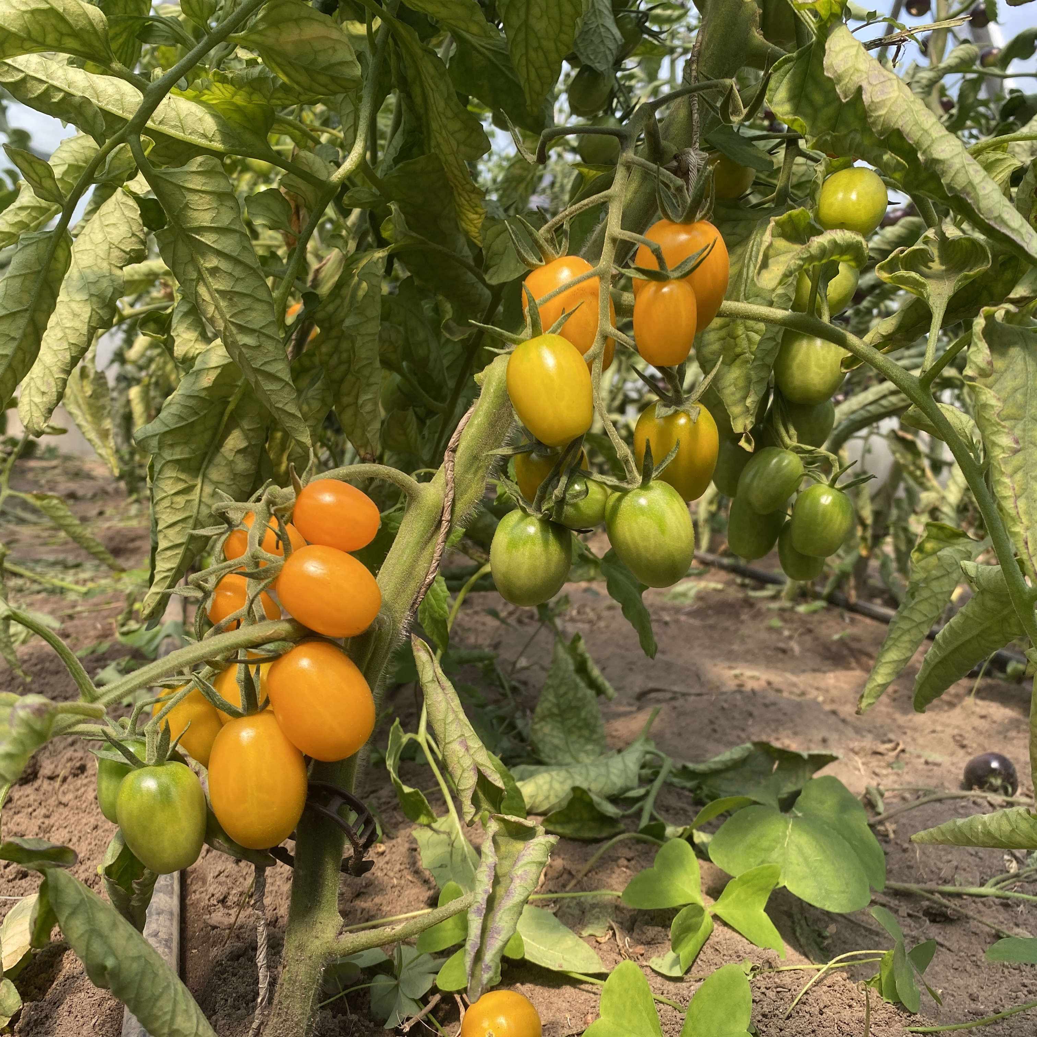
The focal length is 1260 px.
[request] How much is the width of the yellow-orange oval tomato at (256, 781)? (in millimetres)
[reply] about 31 millimetres
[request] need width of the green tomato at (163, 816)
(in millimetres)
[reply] about 27 millimetres
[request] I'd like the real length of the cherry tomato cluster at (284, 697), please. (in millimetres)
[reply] about 137 millimetres
